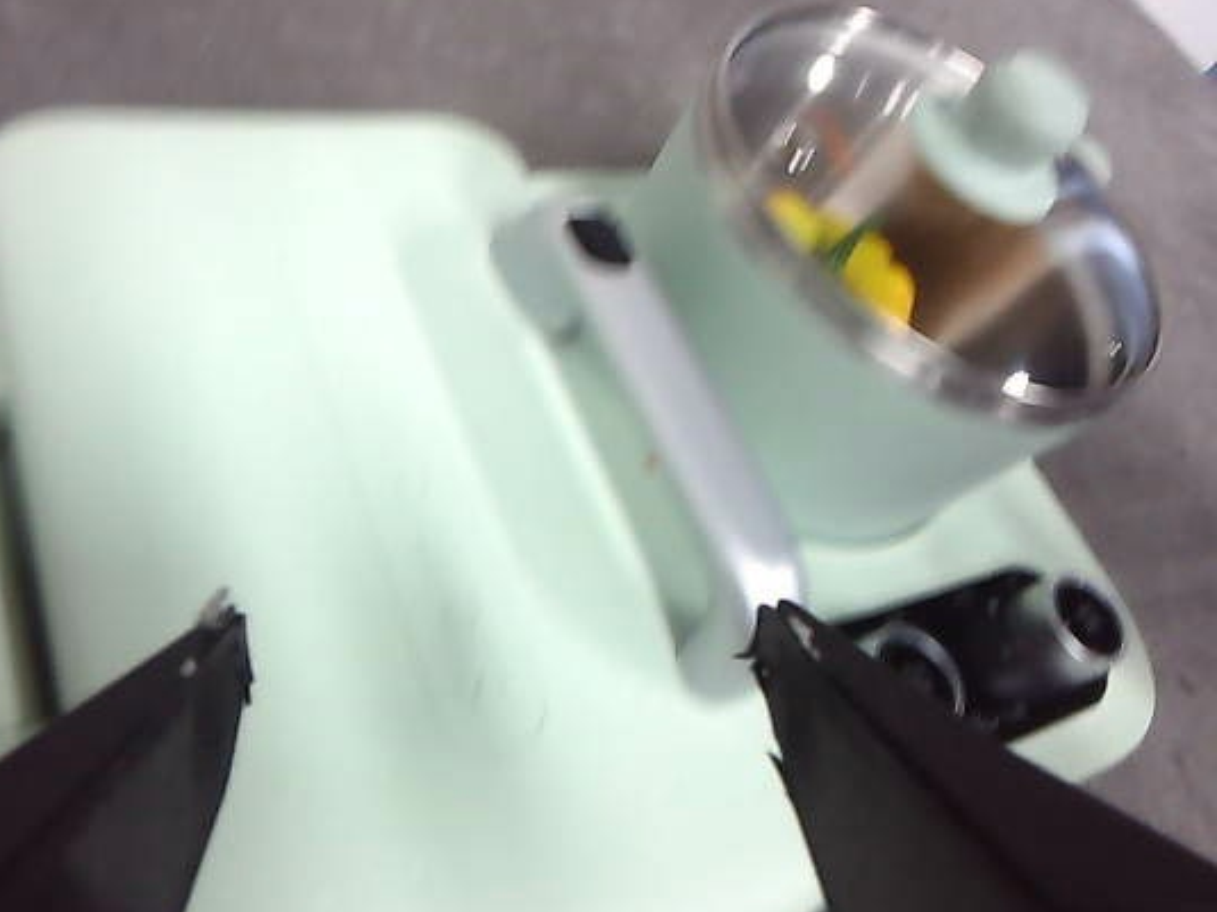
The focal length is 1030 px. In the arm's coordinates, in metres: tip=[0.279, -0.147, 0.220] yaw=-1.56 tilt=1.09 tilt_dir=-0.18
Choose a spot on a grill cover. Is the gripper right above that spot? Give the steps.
Grill cover: pixel (287, 483)
Where the gripper would land: (327, 883)
Error right in the picture ≈ -0.020 m
Error up in the picture ≈ 0.085 m
Picture right, in the arm's axes = (cos(yaw), sin(yaw)) = (cos(-1.56), sin(-1.56)) = (0.011, -1.000)
Picture up, in the arm's axes = (-sin(yaw), cos(yaw)) = (1.000, 0.011)
Move = error right × picture right + error up × picture up = -0.020 × (0.011, -1.000) + 0.085 × (1.000, 0.011) = (0.085, 0.021) m
New position = tip + move = (0.279, -0.147) + (0.085, 0.021) = (0.364, -0.126) m
Distance to move = √(0.085² + 0.021²) = 0.088 m
Lined up (within 0.02 m)? 0.088 ≥ 0.02, so no
